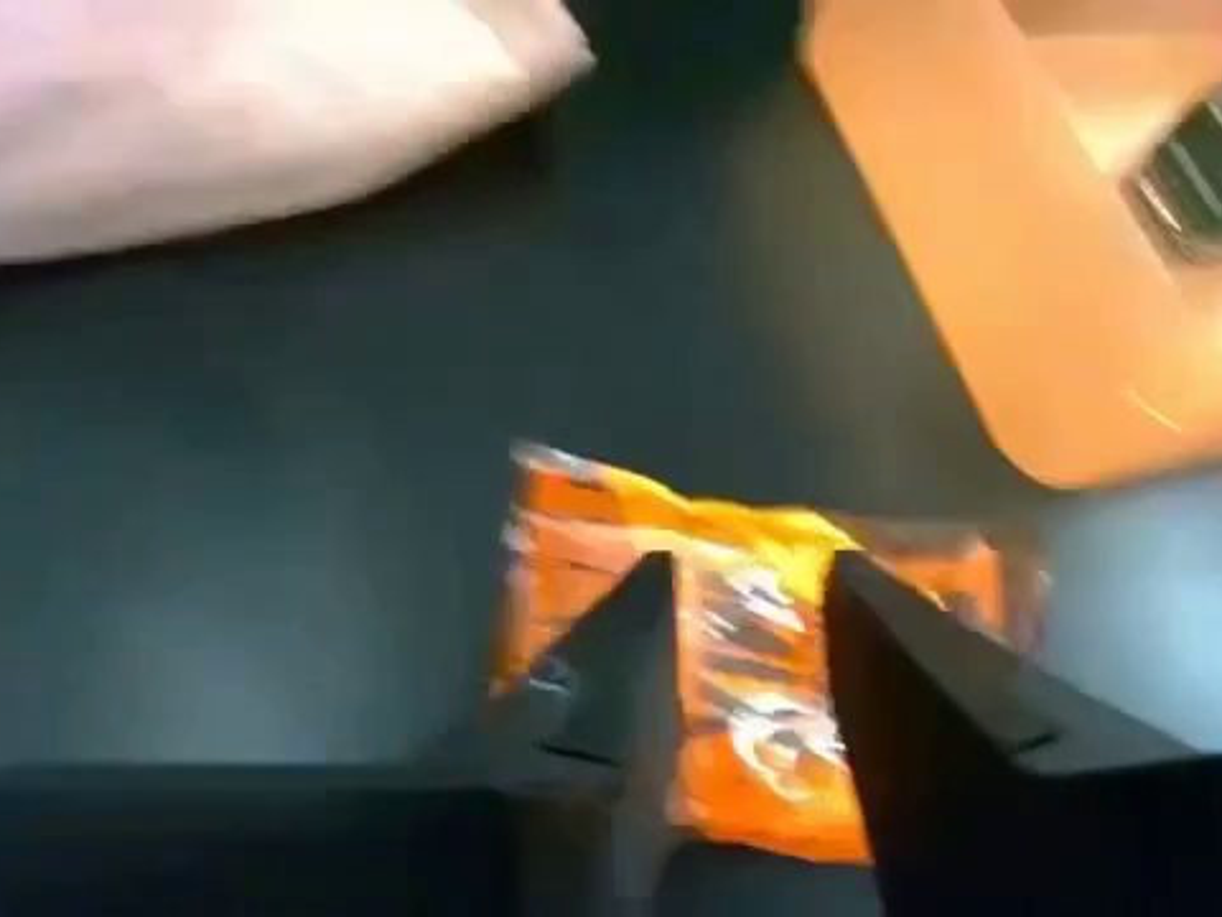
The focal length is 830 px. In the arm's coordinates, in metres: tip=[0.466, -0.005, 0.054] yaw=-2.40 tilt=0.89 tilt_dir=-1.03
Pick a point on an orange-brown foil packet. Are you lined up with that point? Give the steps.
Orange-brown foil packet: pixel (762, 793)
Where the gripper would land, going straight down: (690, 669)
Offset right in the image ≈ 0.014 m
Offset up in the image ≈ -0.019 m
Image right, in the arm's axes = (cos(yaw), sin(yaw)) = (cos(-2.40), sin(-2.40)) = (-0.737, -0.675)
Image up, in the arm's axes = (-sin(yaw), cos(yaw)) = (0.675, -0.737)
Move = offset right · image right + offset up · image up = 0.014 · (-0.737, -0.675) + (-0.019) · (0.675, -0.737) = (-0.023, 0.005) m
New position = tip + move = (0.466, -0.005) + (-0.023, 0.005) = (0.443, 0.000) m
Distance to move = √((-0.023)² + 0.005²) = 0.024 m
Lined up (within 0.02 m)? 0.024 ≥ 0.02, so no
